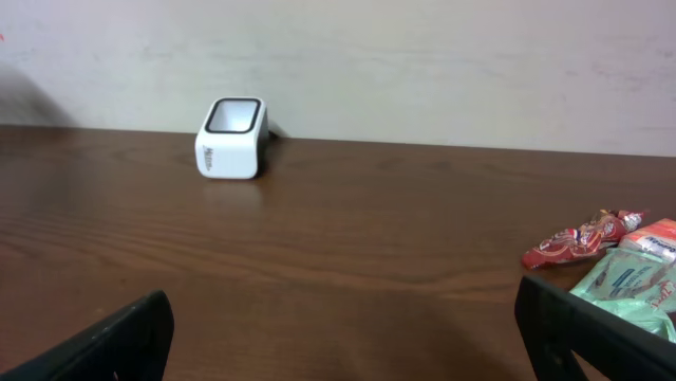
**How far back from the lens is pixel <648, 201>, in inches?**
Pixel <648, 201> sits about 17.8 in away.

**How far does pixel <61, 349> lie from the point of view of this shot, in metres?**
Depth: 0.060 m.

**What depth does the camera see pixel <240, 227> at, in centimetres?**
Around 40.7 cm.

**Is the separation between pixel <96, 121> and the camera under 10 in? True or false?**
false

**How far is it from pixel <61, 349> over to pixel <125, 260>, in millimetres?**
That's roughly 345 mm.

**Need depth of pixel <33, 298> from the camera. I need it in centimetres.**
31.3 cm, roughly.

